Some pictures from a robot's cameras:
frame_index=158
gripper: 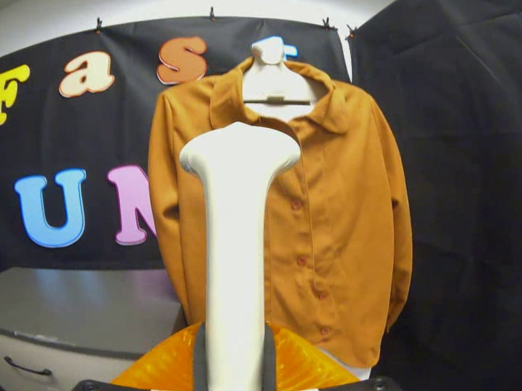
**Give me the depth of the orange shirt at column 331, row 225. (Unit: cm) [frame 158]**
about 43.3 cm

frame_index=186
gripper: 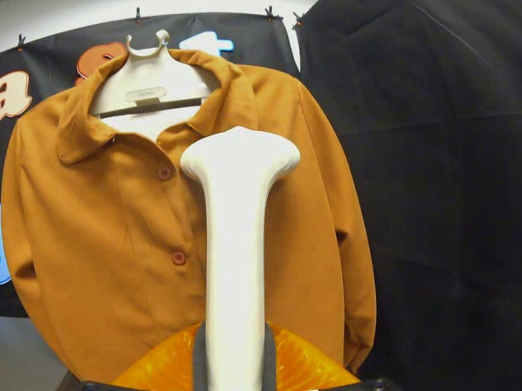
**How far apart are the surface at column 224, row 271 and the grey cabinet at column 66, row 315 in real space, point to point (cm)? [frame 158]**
about 38.2 cm

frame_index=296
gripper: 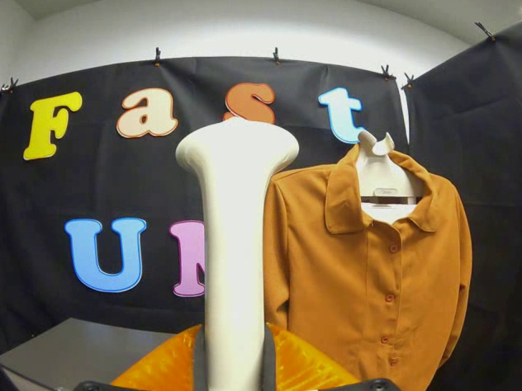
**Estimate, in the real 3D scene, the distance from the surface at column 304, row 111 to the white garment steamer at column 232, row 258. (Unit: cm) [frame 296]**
about 102.6 cm

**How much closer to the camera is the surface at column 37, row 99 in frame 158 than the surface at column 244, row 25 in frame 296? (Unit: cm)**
33.6 cm

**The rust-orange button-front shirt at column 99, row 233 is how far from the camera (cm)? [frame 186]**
about 25.4 cm

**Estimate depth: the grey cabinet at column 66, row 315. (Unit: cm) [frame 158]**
about 30.4 cm

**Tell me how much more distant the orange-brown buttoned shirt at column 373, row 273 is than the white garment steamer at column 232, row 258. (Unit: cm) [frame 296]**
about 27.9 cm

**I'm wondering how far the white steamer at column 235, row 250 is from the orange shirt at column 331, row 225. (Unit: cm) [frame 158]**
about 33.0 cm

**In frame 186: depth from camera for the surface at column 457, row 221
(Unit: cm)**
about 48.3 cm

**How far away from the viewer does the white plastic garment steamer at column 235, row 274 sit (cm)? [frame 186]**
about 12.3 cm

